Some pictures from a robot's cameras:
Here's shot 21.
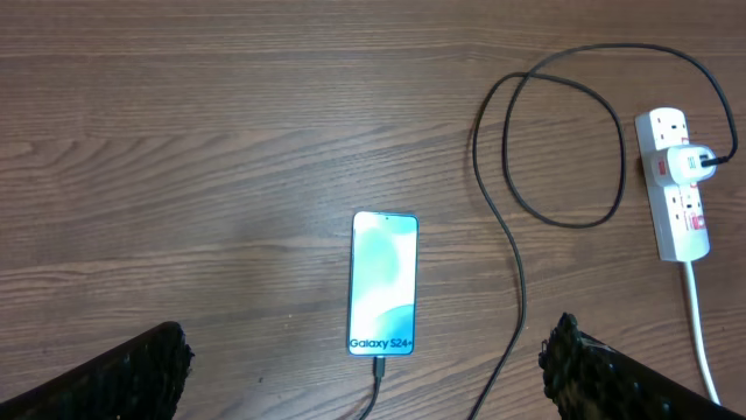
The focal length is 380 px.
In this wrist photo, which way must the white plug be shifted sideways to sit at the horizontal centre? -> left
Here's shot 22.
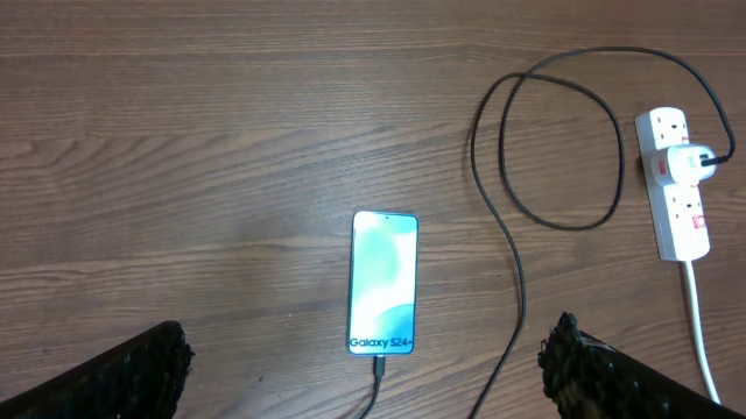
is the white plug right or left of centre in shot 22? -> right
